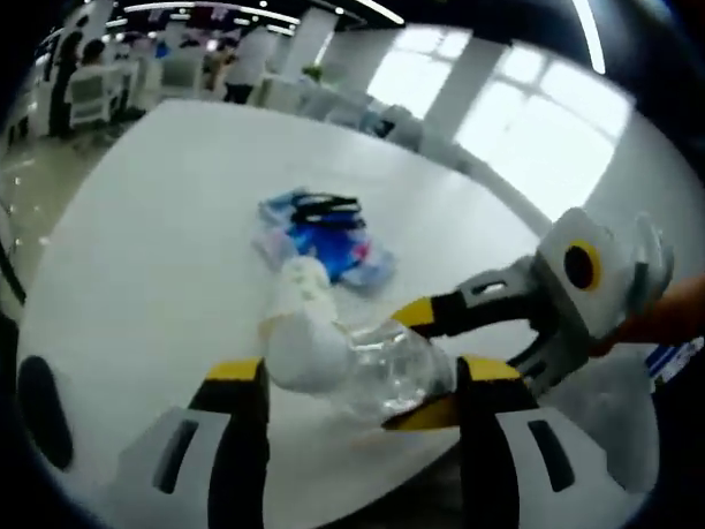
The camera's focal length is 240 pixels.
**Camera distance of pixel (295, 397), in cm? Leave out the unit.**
18.9

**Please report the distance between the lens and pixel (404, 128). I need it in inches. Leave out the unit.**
83.7

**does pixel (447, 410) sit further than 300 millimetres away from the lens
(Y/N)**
N.

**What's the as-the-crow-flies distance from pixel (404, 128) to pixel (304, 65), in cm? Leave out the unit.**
383.4

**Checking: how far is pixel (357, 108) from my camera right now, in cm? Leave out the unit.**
230.2

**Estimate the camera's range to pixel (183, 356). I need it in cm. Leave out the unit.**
16.5

